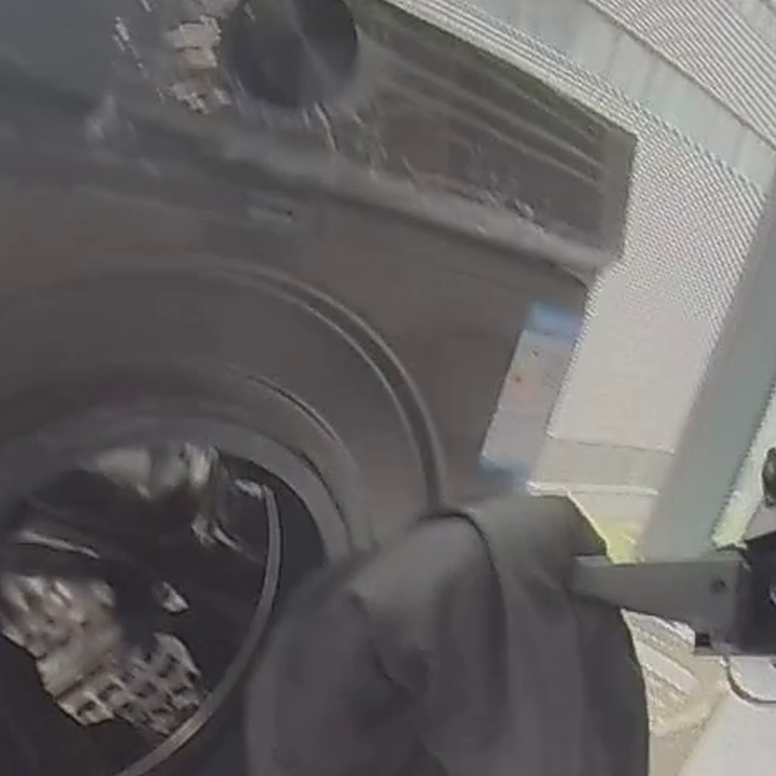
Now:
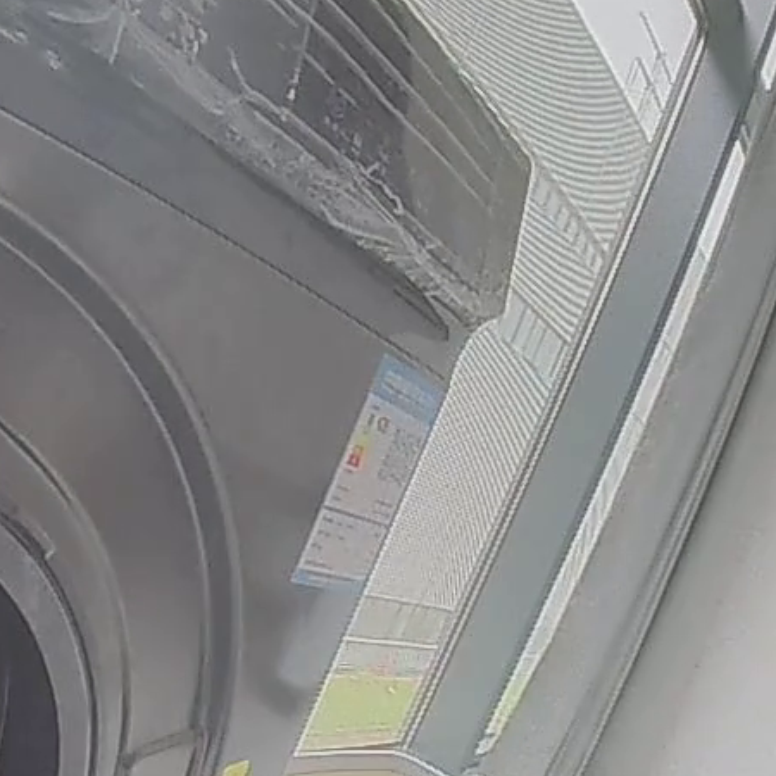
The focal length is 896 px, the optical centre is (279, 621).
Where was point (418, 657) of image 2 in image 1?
[634, 501]
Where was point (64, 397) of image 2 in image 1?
[320, 377]
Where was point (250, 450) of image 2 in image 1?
[441, 387]
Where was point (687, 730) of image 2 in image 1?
out of view
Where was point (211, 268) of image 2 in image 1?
[402, 282]
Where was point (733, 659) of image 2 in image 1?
out of view
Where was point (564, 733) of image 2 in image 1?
out of view
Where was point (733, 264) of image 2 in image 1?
out of view
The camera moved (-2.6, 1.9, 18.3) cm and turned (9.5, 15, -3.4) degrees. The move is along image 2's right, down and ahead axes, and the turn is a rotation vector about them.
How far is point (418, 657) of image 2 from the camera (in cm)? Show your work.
Match in image 1: (634, 501)
Lens distortion: too large to triangulate
Depth ~ 209.9 cm
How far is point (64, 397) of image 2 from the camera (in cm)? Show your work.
Match in image 1: (320, 377)
Lens distortion: small
With the camera's turn undone = (320, 377) rotated by (-9.5, -15, 3.4) degrees = (94, 524)
Parallax in y = 524 - 397 = 127 px
Pixels from centre = 524 - 621 = -97 px
Depth = (focal length * move down - pixels from centre * move ahead) / parallax = (896 * 1.9 - (-97) * 18.3) / 127 = (1702.4 - (-1775.1)) / 127 = 3477.5 / 127 = 27.4 cm
